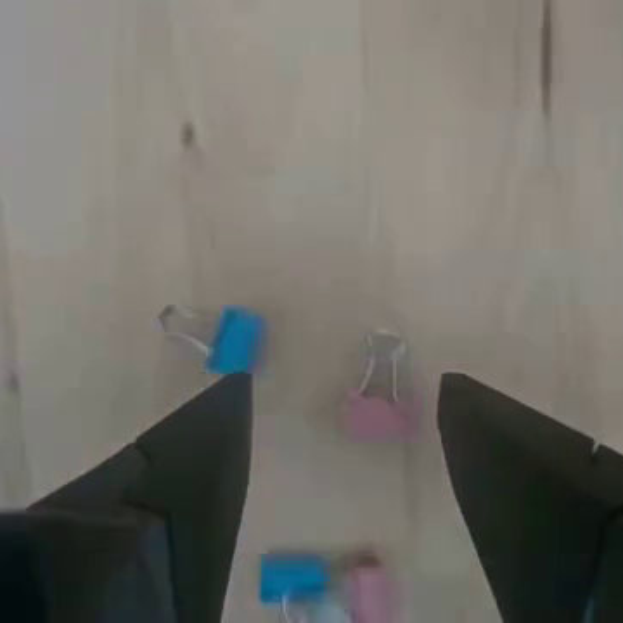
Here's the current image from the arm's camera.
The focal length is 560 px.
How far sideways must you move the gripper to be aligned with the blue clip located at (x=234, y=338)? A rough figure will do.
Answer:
left 1 inch
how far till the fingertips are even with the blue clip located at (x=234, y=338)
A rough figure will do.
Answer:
1 inch
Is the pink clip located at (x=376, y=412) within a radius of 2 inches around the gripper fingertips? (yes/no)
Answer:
yes
